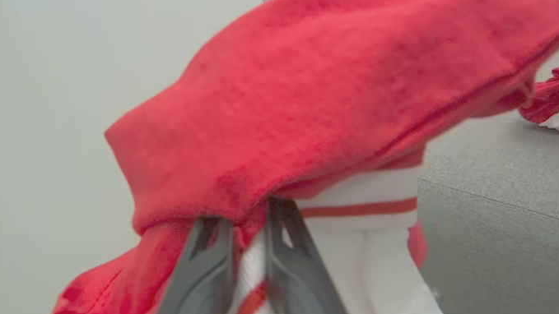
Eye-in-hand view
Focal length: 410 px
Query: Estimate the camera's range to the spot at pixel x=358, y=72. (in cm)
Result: The camera is 8.5 cm from the spot at pixel x=358, y=72.
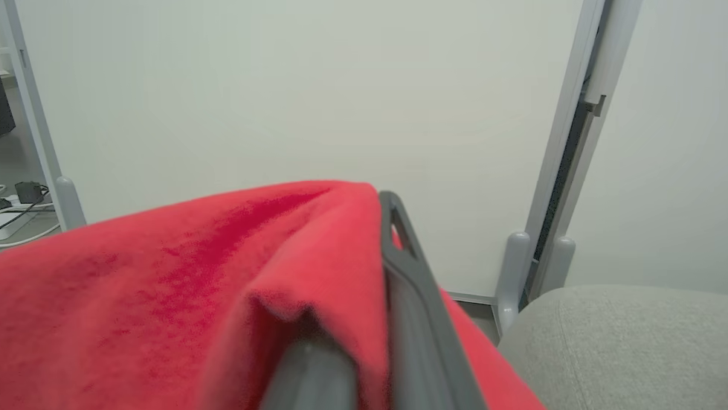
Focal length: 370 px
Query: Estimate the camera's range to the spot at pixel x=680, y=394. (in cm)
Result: The camera is 25.6 cm from the spot at pixel x=680, y=394.
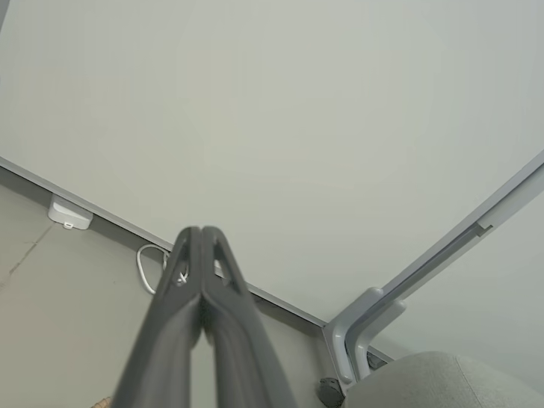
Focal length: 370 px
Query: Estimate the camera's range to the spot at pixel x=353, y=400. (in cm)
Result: The camera is 71.0 cm from the spot at pixel x=353, y=400.
